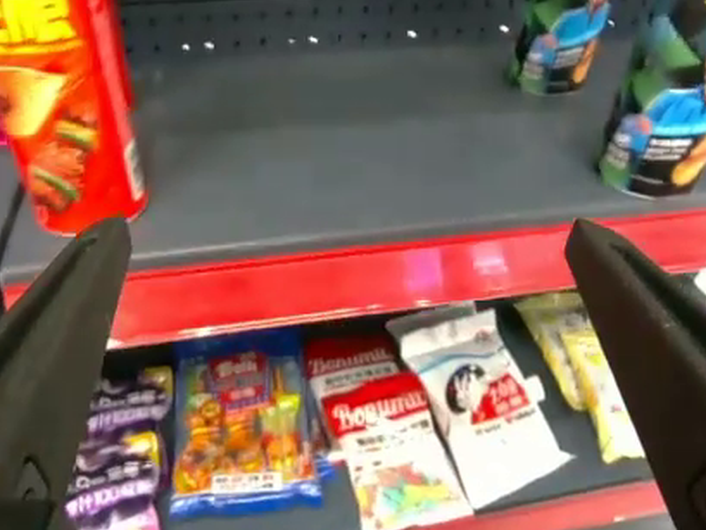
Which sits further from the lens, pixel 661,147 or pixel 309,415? pixel 309,415
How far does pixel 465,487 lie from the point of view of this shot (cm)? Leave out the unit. 63.9
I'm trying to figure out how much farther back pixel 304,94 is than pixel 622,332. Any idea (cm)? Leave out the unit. 35.2
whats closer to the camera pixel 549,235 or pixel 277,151 pixel 549,235
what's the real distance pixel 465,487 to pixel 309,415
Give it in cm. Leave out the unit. 19.3
